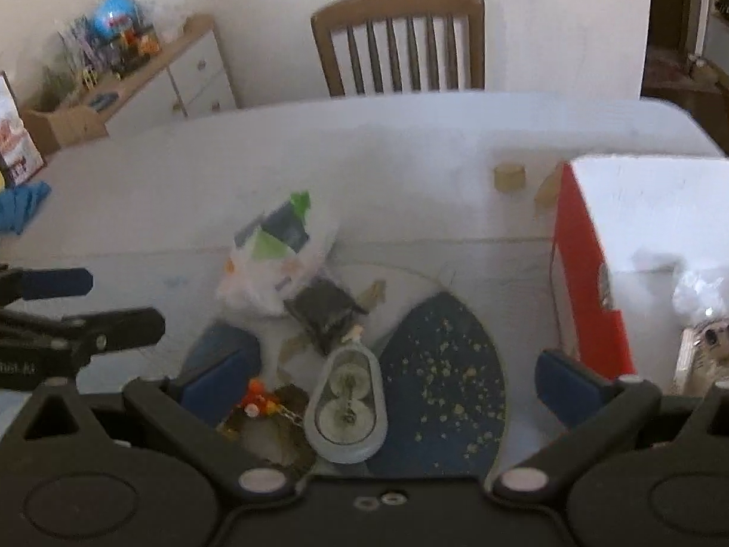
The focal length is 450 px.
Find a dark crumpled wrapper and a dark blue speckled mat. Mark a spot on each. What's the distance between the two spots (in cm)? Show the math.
Dark crumpled wrapper: at (325, 307), depth ≈ 32.1 cm
Dark blue speckled mat: at (444, 373), depth ≈ 29.9 cm
Difference across the image ≈ 9.6 cm
Depth difference = 32.1 - 29.9 = 2.2 cm
Distance = √(difference across the image² + depth difference²) = √(9.6² + 2.2²) = 9.8 cm
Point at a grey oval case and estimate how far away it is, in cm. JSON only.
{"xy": [348, 406], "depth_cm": 26.8}
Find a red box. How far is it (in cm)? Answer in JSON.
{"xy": [584, 295], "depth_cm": 23.6}
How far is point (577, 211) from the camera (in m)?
0.250
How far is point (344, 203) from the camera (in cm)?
44.5
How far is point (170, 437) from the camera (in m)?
0.065
